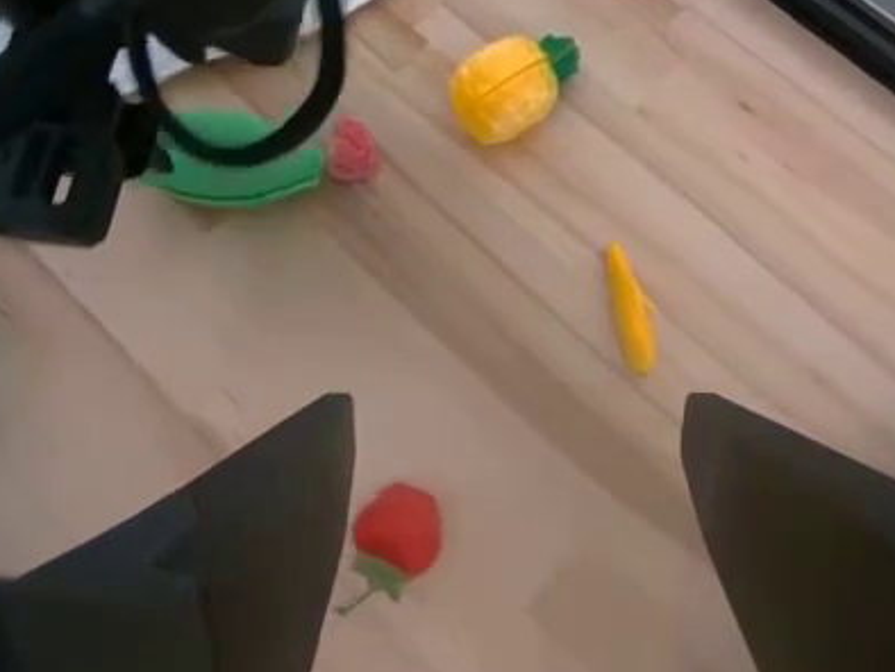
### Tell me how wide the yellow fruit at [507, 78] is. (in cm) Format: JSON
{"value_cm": 4.4}

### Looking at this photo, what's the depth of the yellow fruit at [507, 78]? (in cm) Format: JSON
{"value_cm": 36.4}

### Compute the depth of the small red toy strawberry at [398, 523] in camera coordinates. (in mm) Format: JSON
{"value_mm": 322}

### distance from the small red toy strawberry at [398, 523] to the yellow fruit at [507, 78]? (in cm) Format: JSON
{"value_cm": 21.7}

